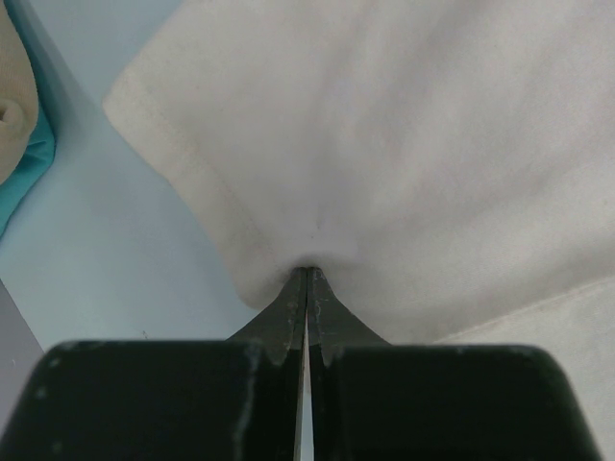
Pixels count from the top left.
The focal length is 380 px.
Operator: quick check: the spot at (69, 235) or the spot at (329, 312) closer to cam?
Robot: the spot at (329, 312)
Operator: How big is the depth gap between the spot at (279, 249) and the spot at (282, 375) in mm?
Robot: 111 millimeters
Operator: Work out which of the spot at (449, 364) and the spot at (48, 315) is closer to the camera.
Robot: the spot at (449, 364)
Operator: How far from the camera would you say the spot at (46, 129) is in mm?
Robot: 190 millimeters
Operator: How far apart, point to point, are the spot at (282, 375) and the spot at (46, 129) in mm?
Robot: 208 millimeters
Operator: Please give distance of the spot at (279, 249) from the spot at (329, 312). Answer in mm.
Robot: 63 millimeters
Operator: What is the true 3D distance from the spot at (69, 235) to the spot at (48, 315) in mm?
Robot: 70 millimeters
